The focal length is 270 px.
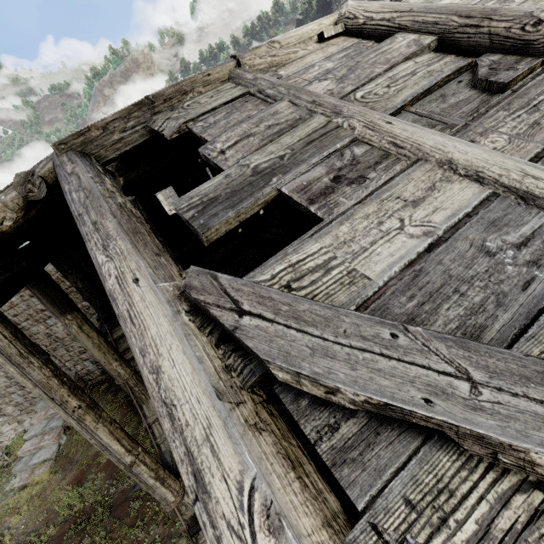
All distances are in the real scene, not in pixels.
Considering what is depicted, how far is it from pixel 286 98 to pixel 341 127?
0.90m

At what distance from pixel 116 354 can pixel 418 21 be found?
8110 millimetres

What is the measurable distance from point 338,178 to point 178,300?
1.62 meters

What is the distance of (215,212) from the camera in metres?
2.32

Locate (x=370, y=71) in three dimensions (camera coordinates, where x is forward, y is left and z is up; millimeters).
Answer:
(3156, -1139, 2323)

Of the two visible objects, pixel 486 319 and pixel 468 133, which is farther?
pixel 468 133

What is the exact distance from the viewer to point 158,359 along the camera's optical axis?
1505mm

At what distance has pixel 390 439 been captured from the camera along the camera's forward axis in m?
1.18

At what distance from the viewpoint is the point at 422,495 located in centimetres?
105

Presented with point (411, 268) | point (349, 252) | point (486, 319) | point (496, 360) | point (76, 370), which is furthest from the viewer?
point (76, 370)

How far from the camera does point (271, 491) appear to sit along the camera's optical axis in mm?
1062

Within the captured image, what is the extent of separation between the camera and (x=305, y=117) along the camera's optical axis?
2.87 metres

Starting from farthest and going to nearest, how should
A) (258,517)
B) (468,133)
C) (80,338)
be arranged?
(80,338) > (468,133) > (258,517)

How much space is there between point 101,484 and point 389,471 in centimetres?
1590

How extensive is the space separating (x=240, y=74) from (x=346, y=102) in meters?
1.75

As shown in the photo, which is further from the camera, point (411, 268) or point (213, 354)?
point (411, 268)

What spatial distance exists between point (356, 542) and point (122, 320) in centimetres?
169

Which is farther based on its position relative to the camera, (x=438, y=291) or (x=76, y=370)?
(x=76, y=370)

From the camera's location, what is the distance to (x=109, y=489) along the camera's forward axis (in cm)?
1154

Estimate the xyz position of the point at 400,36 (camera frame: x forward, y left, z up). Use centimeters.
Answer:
(352, -167, 304)

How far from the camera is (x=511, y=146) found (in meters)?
2.13

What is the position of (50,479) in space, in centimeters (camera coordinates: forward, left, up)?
(1304, 1061, -996)

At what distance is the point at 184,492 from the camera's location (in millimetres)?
5379
